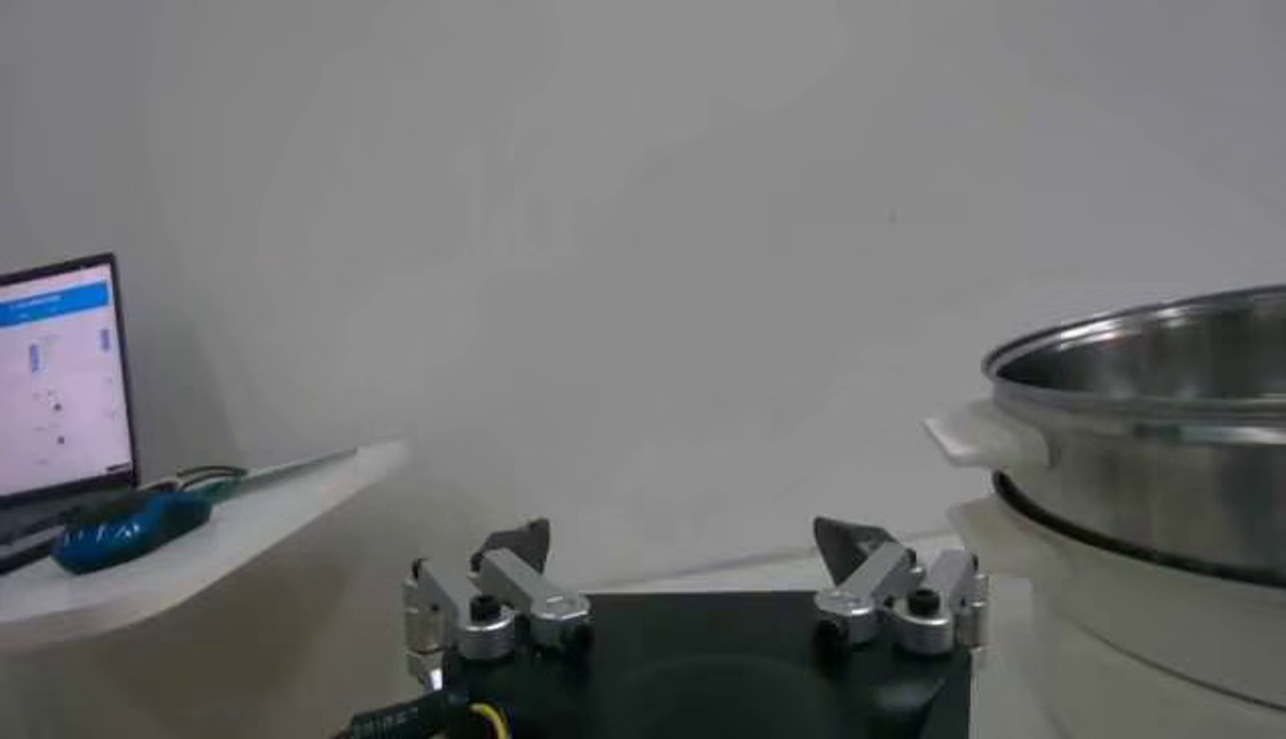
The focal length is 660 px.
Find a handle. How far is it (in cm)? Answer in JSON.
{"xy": [979, 434], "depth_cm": 34.9}
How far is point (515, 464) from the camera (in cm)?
71.6
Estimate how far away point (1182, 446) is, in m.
0.258
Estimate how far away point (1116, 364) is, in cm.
43.8
